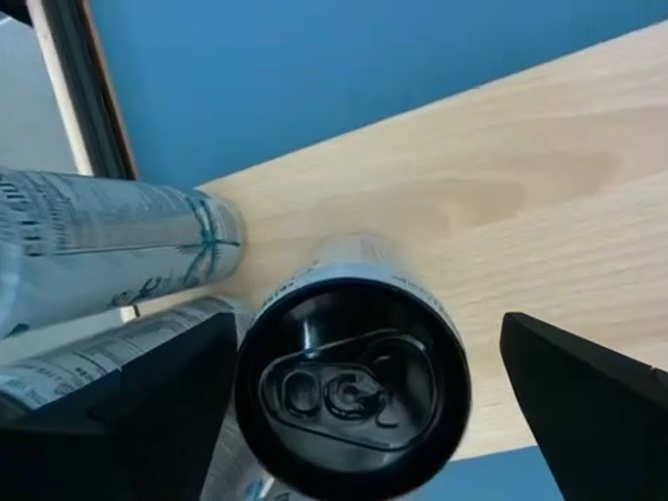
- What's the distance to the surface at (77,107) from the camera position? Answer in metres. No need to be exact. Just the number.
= 0.32
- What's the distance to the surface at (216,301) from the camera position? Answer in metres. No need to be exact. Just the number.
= 0.26
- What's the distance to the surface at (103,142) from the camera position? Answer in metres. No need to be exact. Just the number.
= 0.32
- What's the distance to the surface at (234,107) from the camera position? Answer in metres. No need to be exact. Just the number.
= 0.31
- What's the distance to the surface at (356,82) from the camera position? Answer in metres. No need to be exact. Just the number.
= 0.29
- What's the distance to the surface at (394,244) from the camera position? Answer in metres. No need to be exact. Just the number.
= 0.25
